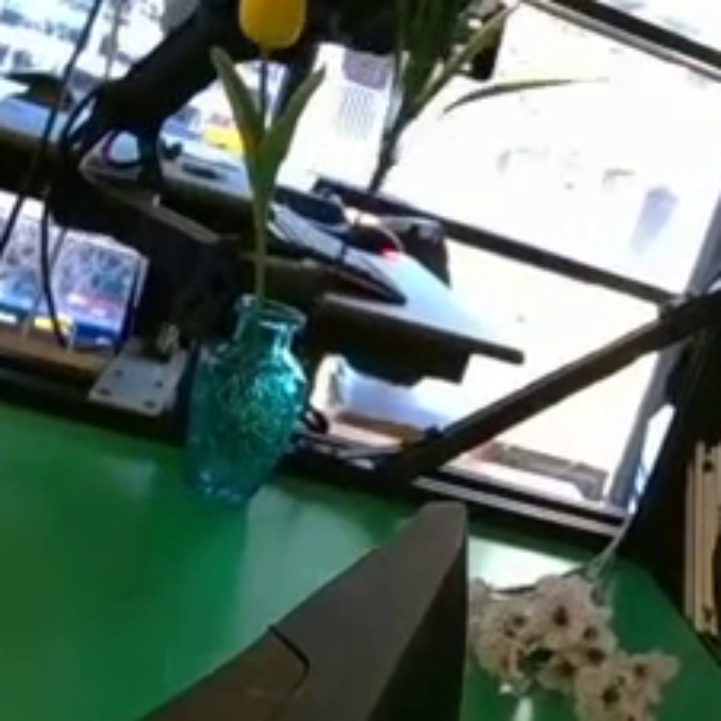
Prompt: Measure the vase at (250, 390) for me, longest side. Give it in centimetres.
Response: 14.1 centimetres

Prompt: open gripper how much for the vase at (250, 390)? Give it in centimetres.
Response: 7.7 centimetres

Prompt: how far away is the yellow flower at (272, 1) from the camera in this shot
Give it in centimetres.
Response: 62.7 centimetres

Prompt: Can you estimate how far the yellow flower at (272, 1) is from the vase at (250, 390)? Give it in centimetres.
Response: 25.4 centimetres

